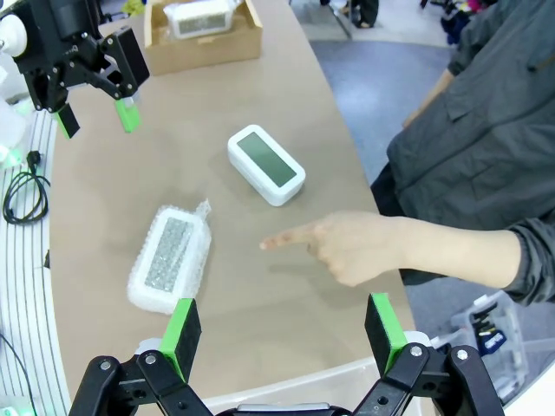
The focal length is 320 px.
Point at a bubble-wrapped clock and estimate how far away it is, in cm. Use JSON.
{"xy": [169, 260], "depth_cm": 42.1}
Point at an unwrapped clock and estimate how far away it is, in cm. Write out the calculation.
Position in the image: (265, 165)
Opposite edges: (247, 181), (281, 147)
Size in pixels = √((281 - 247)² + (181 - 147)²) = 48 px
Physical size ≈ 7.9 cm
Depth = focal length × physical size / size in pixels = 320 × 7.9 / 48 = 52.7 cm
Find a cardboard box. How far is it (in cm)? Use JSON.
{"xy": [208, 51], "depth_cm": 58.7}
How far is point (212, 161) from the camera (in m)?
0.549
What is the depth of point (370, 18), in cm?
201.4
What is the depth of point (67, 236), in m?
0.472
